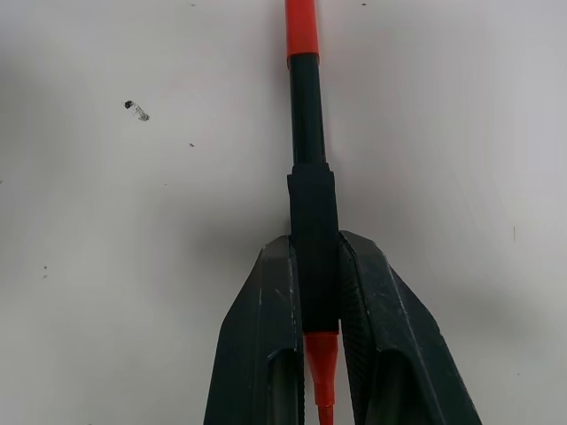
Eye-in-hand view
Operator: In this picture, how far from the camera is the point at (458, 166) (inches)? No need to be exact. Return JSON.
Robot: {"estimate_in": 4}
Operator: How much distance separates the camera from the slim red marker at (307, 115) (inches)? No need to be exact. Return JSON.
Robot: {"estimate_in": 4}
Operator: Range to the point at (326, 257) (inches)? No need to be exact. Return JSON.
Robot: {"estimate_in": 4}
